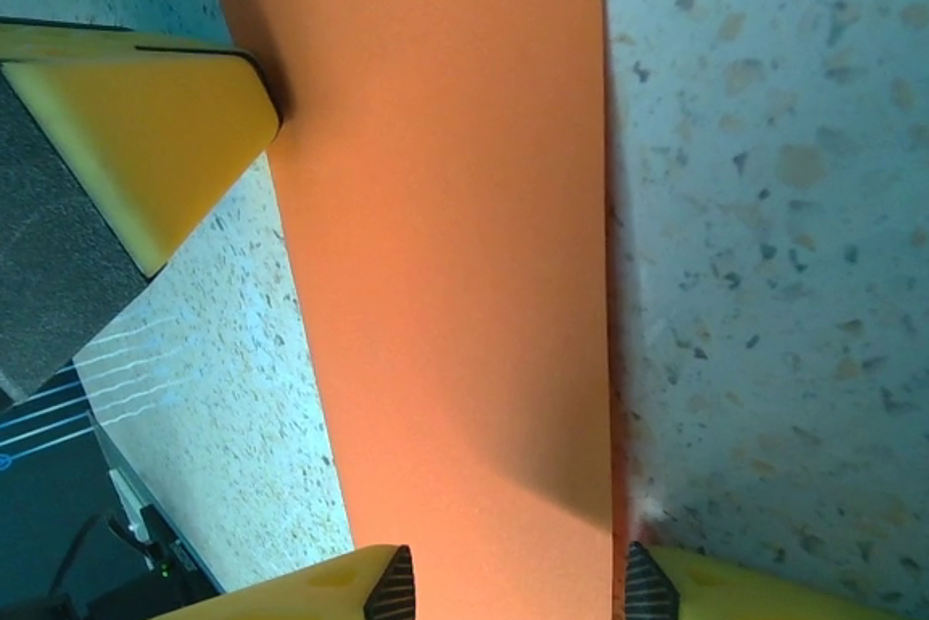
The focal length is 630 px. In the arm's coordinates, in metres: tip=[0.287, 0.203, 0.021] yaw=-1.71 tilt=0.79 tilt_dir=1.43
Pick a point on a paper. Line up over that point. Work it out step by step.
Paper: at (462, 271)
Spot straight below the gripper: (584, 526)
Gap right in the picture: about -0.027 m
Gap up in the picture: about 0.038 m
Picture right, in the arm's axes = (cos(yaw), sin(yaw)) = (cos(-1.71), sin(-1.71)) = (-0.139, -0.990)
Picture up, in the arm's axes = (-sin(yaw), cos(yaw)) = (0.990, -0.139)
Move = gap right * picture right + gap up * picture up = -0.027 * (-0.139, -0.990) + 0.038 * (0.990, -0.139) = (0.041, 0.021) m
New position = tip + move = (0.287, 0.203) + (0.041, 0.021) = (0.328, 0.224) m
Distance to move = sqrt(0.041^2 + 0.021^2) = 0.046 m
Lined up before the move (within 0.02 m)? 0.046 >= 0.02, so no
